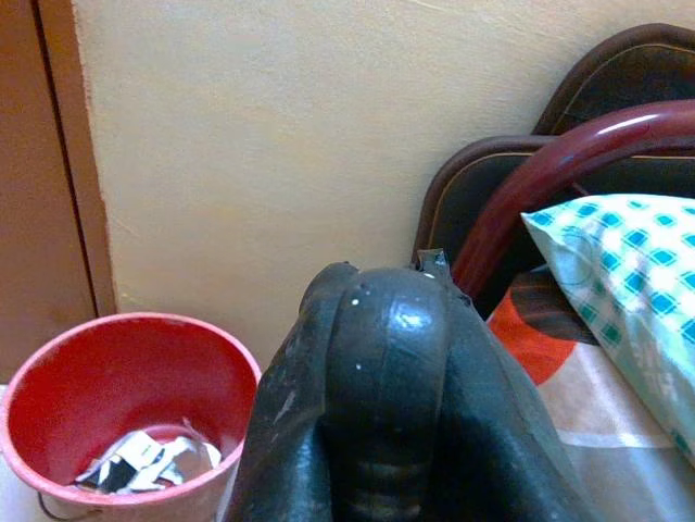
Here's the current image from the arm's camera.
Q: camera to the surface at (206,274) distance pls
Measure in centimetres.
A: About 66.1 centimetres from the camera.
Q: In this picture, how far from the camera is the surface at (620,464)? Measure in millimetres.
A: Approximately 334 millimetres.
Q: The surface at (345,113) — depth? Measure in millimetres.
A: It's 516 millimetres away.
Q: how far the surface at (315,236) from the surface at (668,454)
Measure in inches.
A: Around 17.4 inches.
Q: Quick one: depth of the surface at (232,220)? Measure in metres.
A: Approximately 0.601 metres.
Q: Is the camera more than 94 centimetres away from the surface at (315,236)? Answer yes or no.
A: No.
